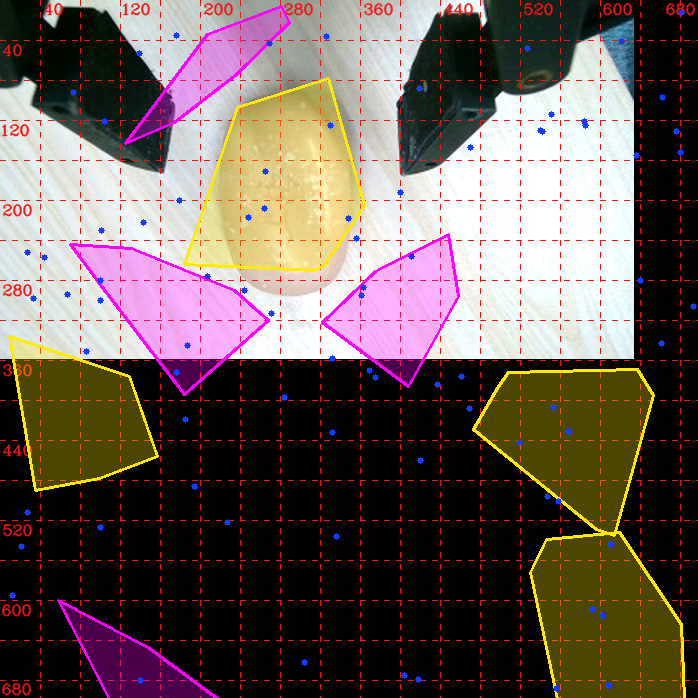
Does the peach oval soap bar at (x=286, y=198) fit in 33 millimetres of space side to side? No
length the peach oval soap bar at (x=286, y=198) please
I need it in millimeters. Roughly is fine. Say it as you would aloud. Ninety-one millimetres
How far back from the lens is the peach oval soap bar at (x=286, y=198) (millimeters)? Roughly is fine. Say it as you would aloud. One hundred thirty-five millimetres
